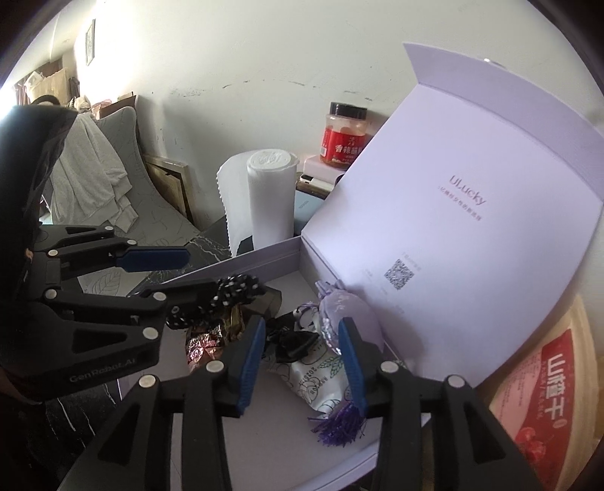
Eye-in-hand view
(1) How far back from the lens is the surface at (231, 150)? (Unit: centimetres) Reply in plain English.
Solution: Close to 55.1 centimeters.
(2) How far is the surface at (284, 458) away from the surface at (401, 411)? (Unit: centimetres) Reply in plain English.
Solution: I get 16.4 centimeters.
(3) Depth estimate for the surface at (357, 270), please. (Unit: centimetres) Reply in plain English.
Solution: About 20.4 centimeters.
(4) Compare the depth of the surface at (284, 458) and the surface at (401, 411). Which is farther? Reply in plain English.
Solution: The surface at (284, 458), I'd say.
